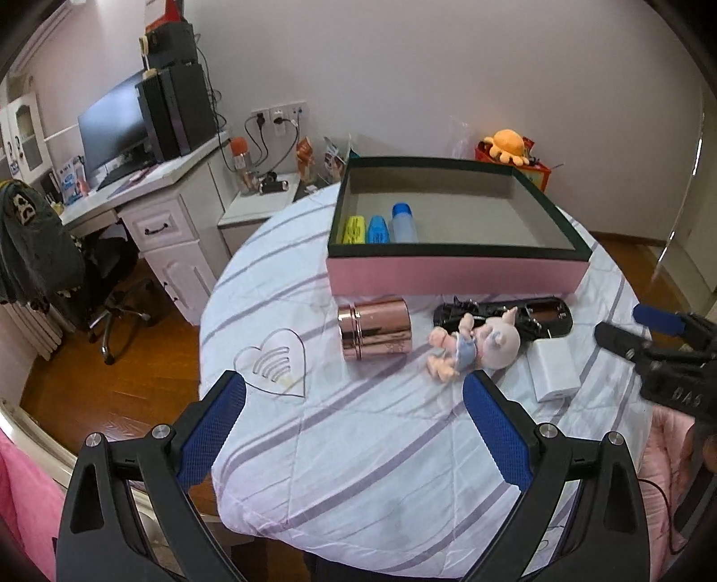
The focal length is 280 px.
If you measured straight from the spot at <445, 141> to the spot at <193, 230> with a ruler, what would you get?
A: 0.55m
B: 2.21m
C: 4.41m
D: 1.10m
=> D: 1.10m
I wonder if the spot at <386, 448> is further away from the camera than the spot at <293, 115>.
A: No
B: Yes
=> A: No
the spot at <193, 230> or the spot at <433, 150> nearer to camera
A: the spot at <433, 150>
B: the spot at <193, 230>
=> B: the spot at <193, 230>
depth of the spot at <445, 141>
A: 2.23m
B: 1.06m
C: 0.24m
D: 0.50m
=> B: 1.06m
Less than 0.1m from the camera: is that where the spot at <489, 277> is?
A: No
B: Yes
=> A: No
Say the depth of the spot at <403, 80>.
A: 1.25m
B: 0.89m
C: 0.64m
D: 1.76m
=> B: 0.89m
